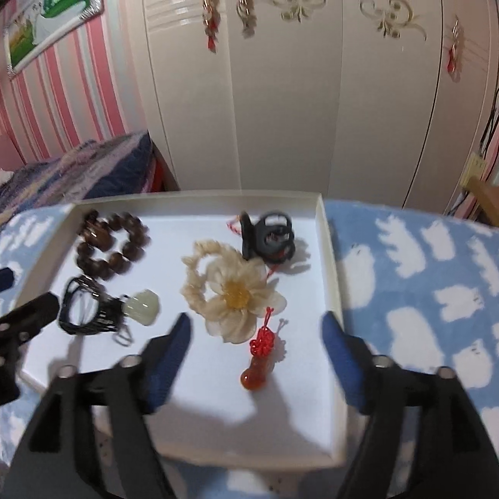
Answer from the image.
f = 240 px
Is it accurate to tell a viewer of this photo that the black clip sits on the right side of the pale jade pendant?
yes
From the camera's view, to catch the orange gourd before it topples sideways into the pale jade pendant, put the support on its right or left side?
left
